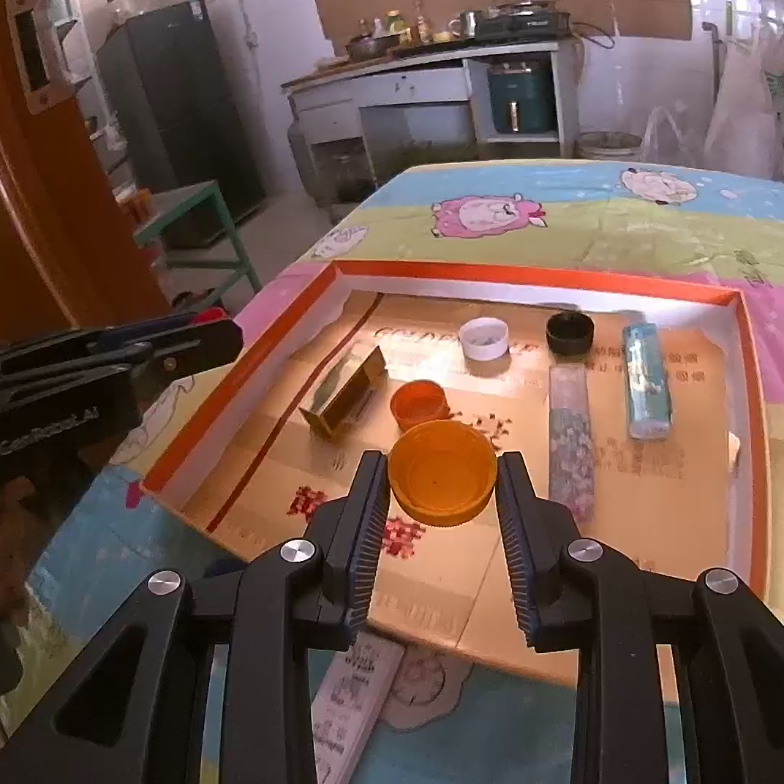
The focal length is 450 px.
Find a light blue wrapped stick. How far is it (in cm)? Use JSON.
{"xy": [646, 385], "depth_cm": 21.8}
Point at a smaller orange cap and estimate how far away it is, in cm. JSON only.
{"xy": [420, 403], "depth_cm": 24.3}
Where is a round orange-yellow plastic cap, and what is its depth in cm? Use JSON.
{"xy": [444, 470], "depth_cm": 11.8}
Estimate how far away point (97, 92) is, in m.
1.64
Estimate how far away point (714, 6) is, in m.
1.21
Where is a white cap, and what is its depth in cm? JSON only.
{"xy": [484, 337], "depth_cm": 27.9}
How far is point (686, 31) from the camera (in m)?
1.33
